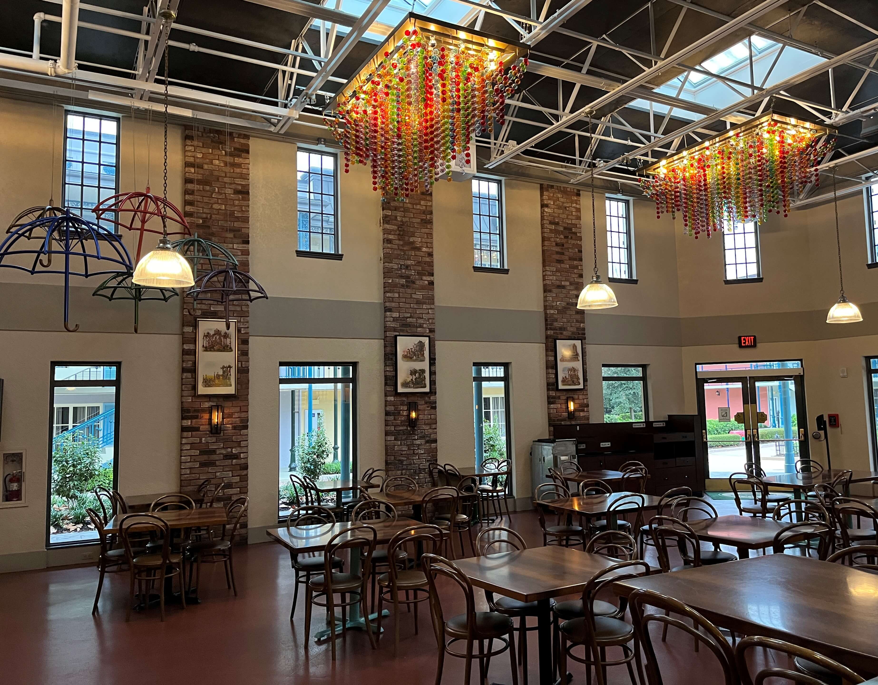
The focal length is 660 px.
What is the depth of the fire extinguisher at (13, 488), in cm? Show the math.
Edges: (13, 471), (13, 501)
True size ≈ 35.5 cm
Size in the image = 501 - 471 = 30 px
Distance = focal length * true size / size in the image = 660 * 35.5 / 30 = 781.0 cm
